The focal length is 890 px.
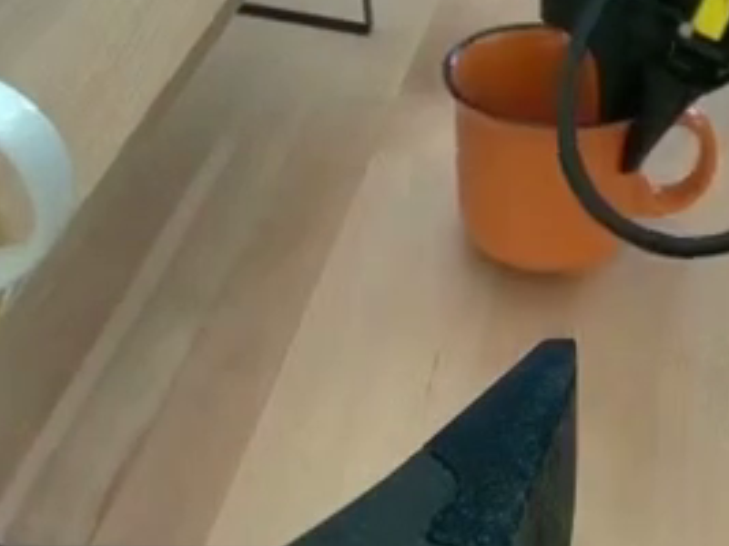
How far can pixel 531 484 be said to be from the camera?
0.224 feet

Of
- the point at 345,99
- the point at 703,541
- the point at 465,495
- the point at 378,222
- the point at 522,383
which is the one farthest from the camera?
the point at 345,99

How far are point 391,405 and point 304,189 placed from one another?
0.504 ft

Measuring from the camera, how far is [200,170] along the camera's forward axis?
55.3cm

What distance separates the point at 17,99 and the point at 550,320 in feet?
0.986

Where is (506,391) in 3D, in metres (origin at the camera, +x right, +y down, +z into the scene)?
(0.014, 0.012, 0.088)

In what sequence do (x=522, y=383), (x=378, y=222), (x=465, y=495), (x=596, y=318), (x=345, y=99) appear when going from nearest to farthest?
(x=465, y=495)
(x=522, y=383)
(x=596, y=318)
(x=378, y=222)
(x=345, y=99)

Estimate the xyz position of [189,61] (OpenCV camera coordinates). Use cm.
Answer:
(-7.2, -9.0, 39.6)

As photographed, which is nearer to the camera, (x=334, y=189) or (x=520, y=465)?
(x=520, y=465)

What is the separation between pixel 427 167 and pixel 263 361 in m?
0.156

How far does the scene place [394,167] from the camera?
1.783 ft

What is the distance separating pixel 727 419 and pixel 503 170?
0.168 meters

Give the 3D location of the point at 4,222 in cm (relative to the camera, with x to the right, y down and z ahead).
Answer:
(-10.1, -1.5, 28.5)

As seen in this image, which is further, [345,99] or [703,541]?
[345,99]

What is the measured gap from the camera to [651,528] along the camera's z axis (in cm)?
39.3

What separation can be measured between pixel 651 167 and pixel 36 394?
349 millimetres

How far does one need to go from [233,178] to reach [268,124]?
0.048 m

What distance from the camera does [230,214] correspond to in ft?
1.740

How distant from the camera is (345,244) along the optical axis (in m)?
0.511

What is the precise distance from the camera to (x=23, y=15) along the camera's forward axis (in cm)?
41.2

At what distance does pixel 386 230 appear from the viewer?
1.686ft

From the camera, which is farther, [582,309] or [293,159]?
[293,159]

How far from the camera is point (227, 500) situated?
16.80 inches
